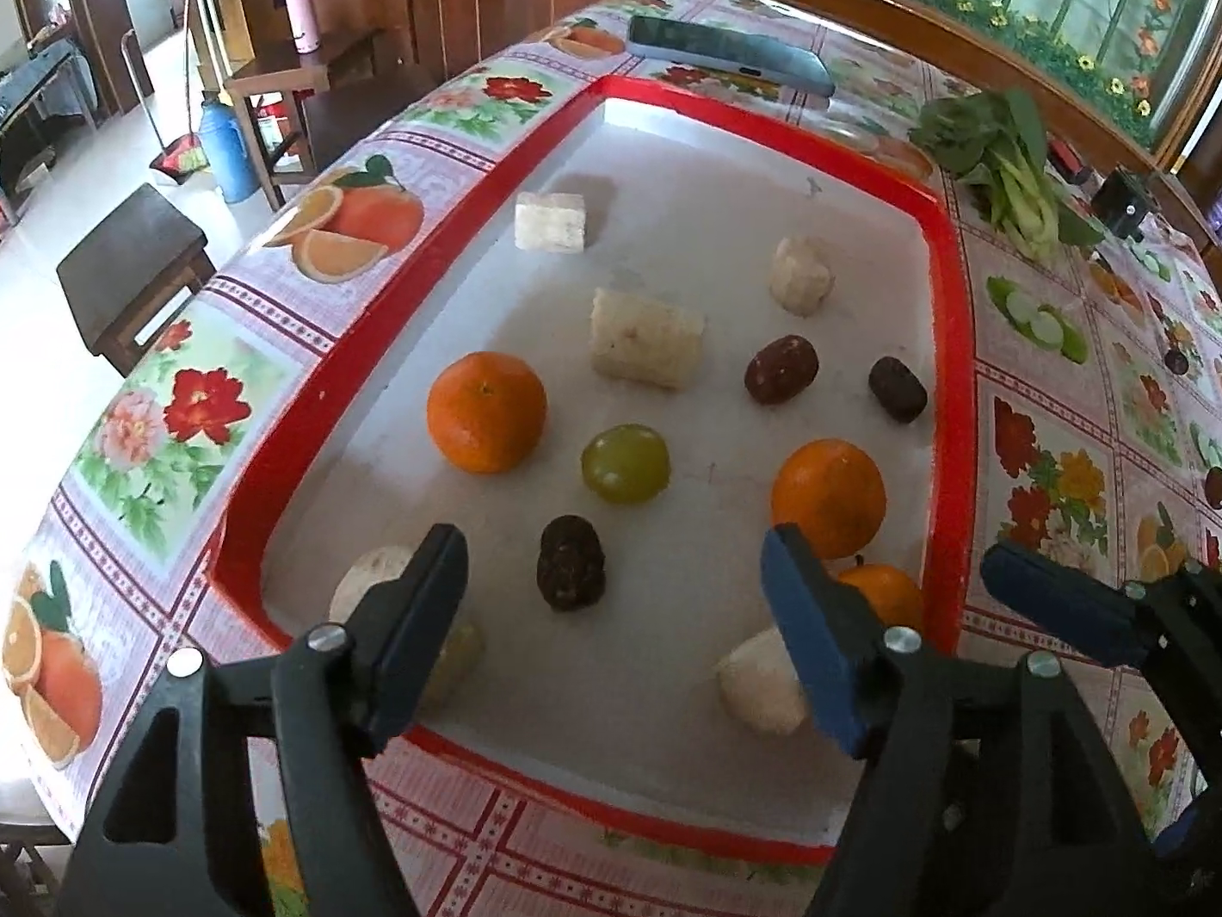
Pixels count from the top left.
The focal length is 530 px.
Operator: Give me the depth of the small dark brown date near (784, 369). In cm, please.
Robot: ~17.4 cm
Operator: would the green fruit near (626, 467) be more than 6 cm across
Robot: No
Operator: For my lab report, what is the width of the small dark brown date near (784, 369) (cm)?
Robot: ~2.0 cm
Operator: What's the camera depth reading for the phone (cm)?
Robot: ~34.1 cm
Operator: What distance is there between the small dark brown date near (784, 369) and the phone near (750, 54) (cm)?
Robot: ~30.9 cm
